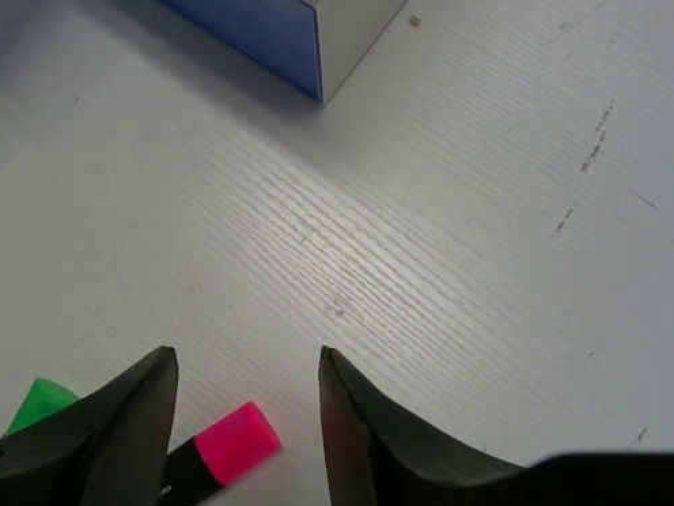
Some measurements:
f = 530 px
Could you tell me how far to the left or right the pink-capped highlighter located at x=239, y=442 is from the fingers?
Left 7 millimetres
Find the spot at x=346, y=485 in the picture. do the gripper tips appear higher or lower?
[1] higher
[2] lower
[1] higher
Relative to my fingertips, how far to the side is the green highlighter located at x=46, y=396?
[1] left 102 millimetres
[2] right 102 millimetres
[1] left 102 millimetres
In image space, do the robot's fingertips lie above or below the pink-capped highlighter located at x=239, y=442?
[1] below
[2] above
[2] above
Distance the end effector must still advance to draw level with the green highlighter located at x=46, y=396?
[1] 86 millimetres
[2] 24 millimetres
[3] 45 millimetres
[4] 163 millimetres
[3] 45 millimetres
